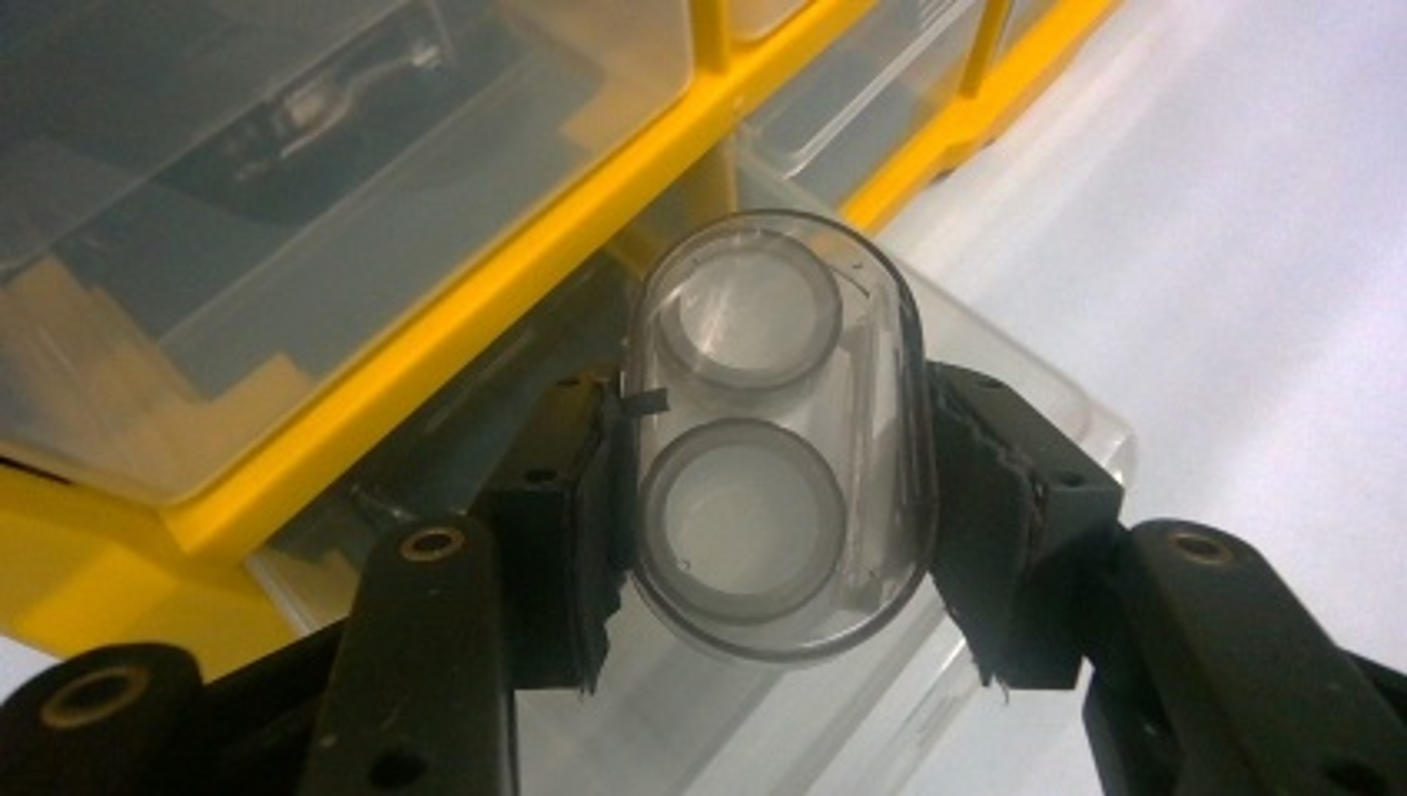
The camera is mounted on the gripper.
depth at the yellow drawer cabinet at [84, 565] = 9 cm
